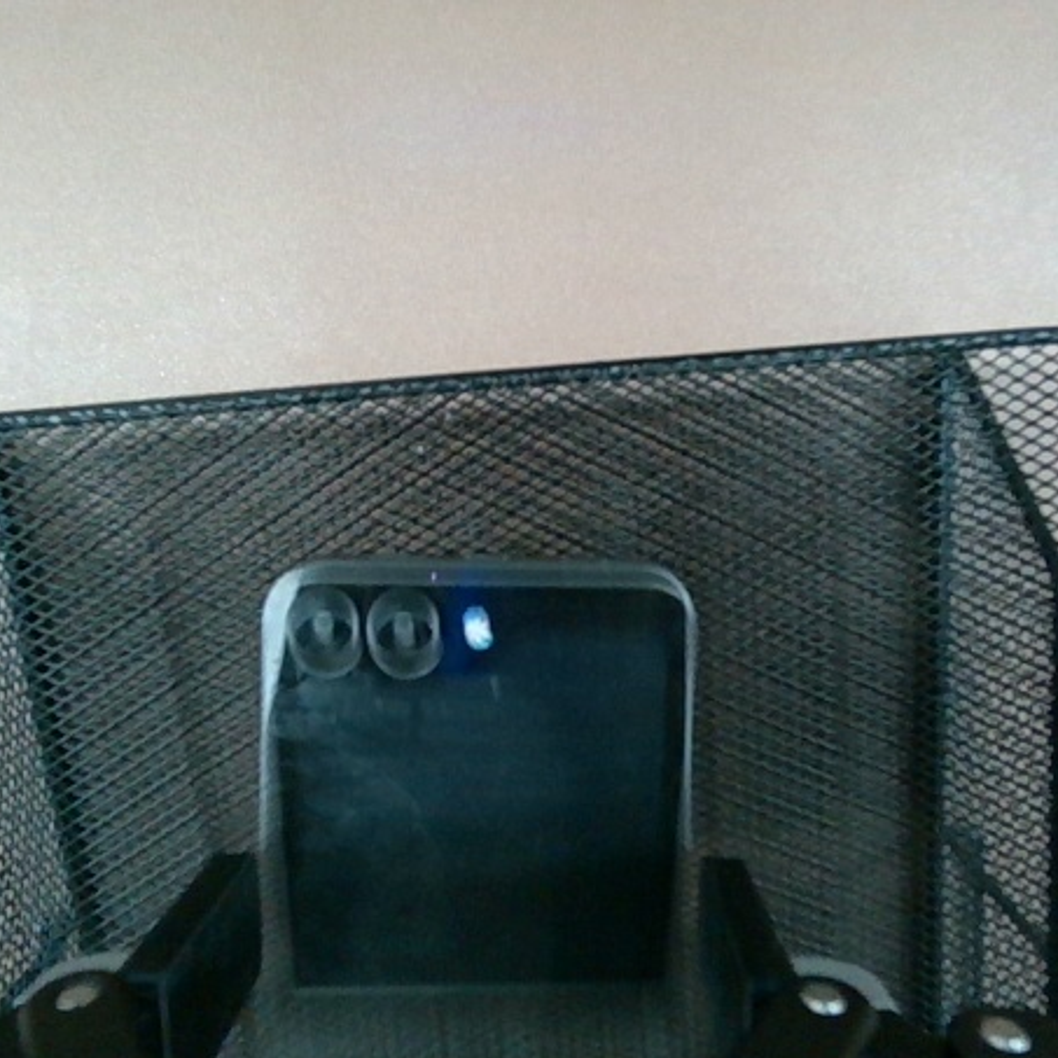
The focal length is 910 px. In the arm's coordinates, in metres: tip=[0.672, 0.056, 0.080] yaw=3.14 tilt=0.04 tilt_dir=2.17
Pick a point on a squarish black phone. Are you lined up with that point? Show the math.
Squarish black phone: at (475, 795)
Where the gripper would land: (486, 893)
Error right in the picture ≈ -0.002 m
Error up in the picture ≈ 0.021 m
Picture right, in the arm's axes = (cos(yaw), sin(yaw)) = (cos(3.14), sin(3.14)) = (-1.000, 0.002)
Picture up, in the arm's axes = (-sin(yaw), cos(yaw)) = (-0.002, -1.000)
Move = error right * picture right + error up * picture up = -0.002 * (-1.000, 0.002) + 0.021 * (-0.002, -1.000) = (0.002, -0.021) m
Goal = tip + move = (0.672, 0.056) + (0.002, -0.021) = (0.674, 0.035) m
Length of the move = sqrt(0.002^2 + (-0.021)^2) = 0.021 m
Lined up (within 0.02 m)? 0.021 >= 0.02, so no
